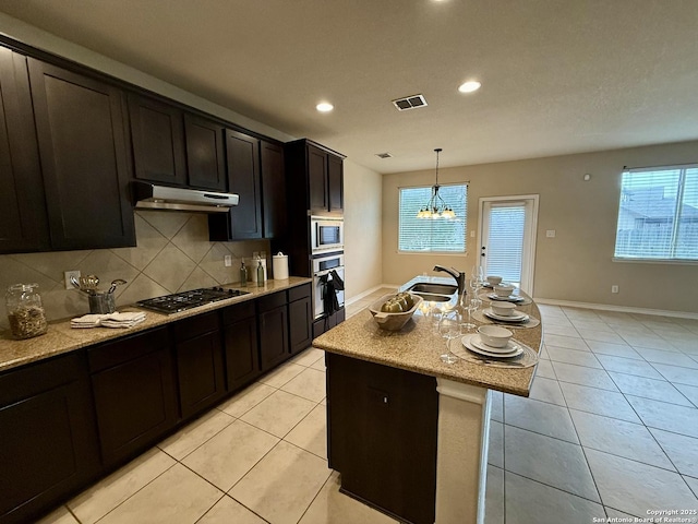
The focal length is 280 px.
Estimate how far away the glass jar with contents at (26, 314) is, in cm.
154.5
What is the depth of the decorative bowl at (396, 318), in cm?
151.3
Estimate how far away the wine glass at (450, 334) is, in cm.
146.1
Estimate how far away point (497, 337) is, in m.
1.269
